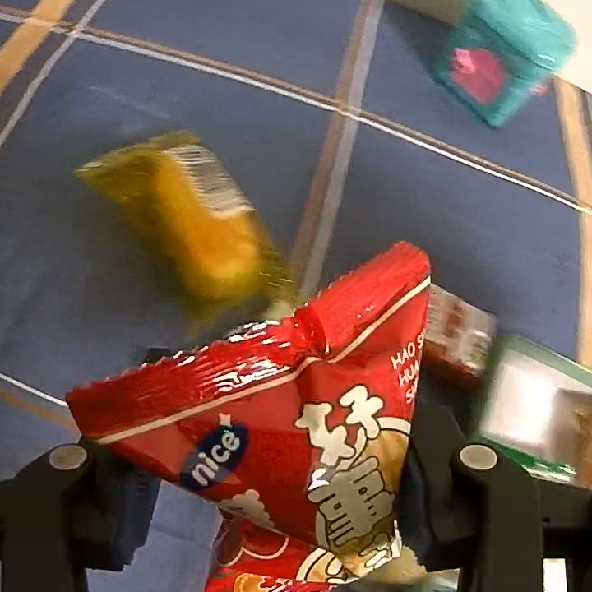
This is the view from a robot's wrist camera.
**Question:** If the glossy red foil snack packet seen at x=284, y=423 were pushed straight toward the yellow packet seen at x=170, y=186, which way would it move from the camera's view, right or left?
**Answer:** left

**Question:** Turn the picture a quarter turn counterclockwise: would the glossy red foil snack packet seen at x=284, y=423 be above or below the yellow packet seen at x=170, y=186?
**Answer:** above

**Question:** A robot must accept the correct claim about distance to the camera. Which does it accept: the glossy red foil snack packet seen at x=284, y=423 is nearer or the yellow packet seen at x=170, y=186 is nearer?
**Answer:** the glossy red foil snack packet is nearer

